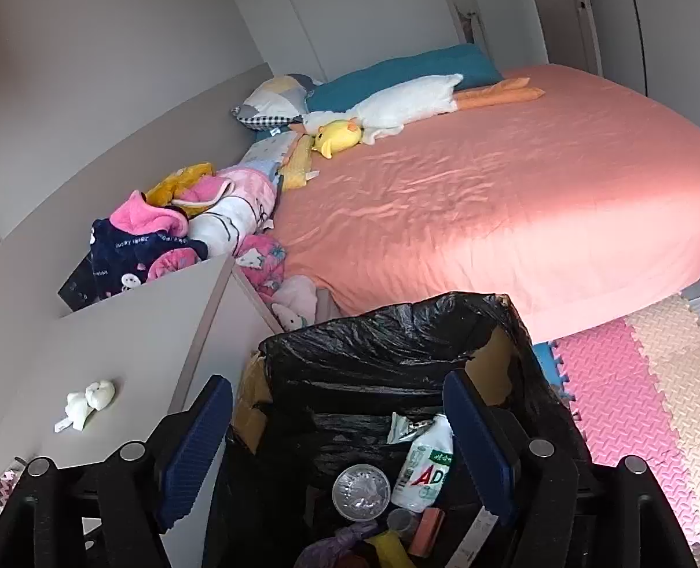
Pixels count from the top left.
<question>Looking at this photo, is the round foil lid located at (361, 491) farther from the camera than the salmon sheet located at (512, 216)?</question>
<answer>no</answer>
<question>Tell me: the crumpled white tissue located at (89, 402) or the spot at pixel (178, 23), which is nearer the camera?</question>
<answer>the crumpled white tissue located at (89, 402)</answer>
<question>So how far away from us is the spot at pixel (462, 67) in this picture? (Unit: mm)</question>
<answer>around 1447 millimeters</answer>
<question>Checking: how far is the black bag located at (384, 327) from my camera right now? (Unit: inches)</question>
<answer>around 16.1 inches</answer>
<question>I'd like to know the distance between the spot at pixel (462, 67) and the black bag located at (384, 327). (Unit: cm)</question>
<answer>around 160.3 centimeters</answer>
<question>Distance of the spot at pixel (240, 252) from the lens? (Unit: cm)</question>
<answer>around 84.7 centimeters</answer>
